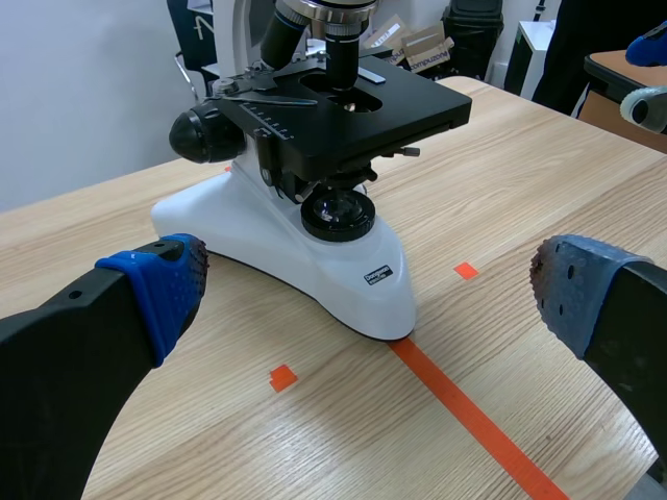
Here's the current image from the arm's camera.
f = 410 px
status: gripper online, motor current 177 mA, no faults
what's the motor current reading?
The motor current is 177 mA.
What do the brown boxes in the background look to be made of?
They look like cardboard.
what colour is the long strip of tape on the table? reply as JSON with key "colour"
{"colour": "orange"}
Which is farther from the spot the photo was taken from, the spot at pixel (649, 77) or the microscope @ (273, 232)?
The spot at pixel (649, 77)
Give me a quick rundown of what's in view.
A white and black microscope stands on a light wood-grain table marked with orange tape. Two dark gripper fingers with blue tip covers reach in from the left and right. Behind the table there are cardboard boxes, a black bin and a pale wall.
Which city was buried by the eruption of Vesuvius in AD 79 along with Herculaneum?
Pompeii
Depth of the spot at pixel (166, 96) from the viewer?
141.8 cm
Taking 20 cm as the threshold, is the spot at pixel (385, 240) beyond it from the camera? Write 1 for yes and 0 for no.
1
